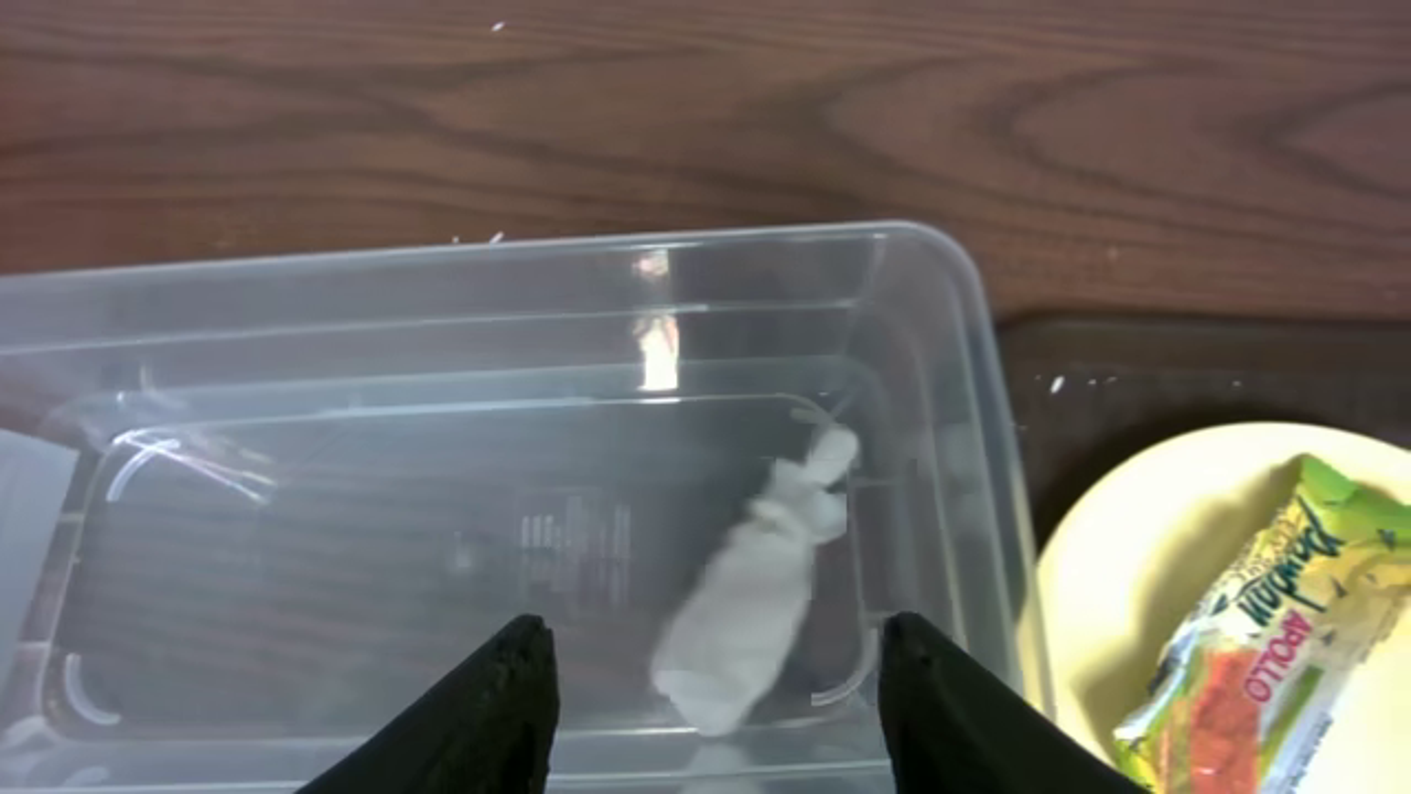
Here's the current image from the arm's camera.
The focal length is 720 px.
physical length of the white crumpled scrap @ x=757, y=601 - 109 millimetres
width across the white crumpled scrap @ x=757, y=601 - 35 millimetres
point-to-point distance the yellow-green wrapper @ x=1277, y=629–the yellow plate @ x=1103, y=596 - 53 millimetres
